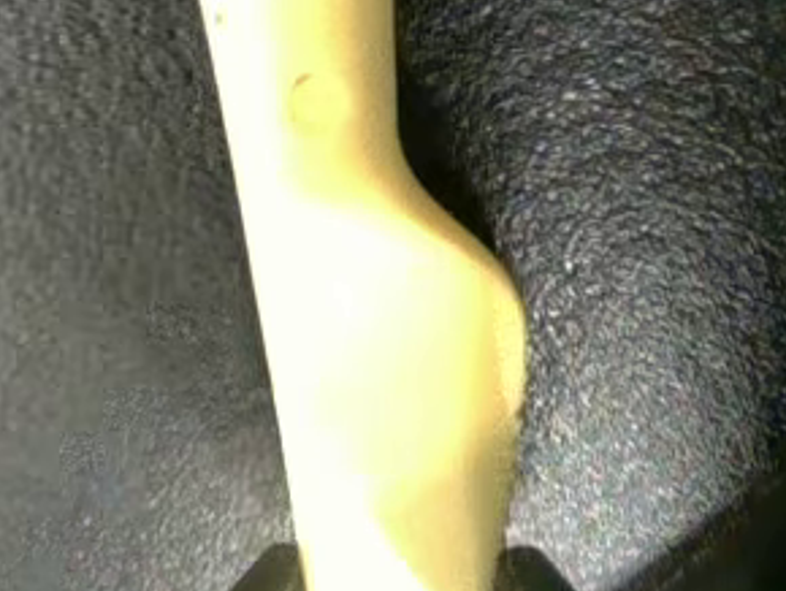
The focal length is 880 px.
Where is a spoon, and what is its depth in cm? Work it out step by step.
Position in the image: (356, 326)
Opposite edges: (254, 275), (473, 237)
Size in the image = √((473 − 254)² + (275 − 237)²) = 222 px
Physical size ≈ 1.9 cm
Depth = focal length × physical size / size in the image = 880 × 1.9 / 222 = 7.5 cm
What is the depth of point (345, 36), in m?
0.064
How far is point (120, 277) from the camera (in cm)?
8.2
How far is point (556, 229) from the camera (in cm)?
7.7
